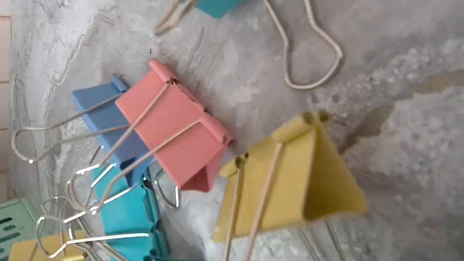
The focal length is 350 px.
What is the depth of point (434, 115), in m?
0.083
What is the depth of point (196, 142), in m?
0.131
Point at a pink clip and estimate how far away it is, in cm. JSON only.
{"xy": [188, 156], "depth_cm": 13.0}
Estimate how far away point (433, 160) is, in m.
0.085
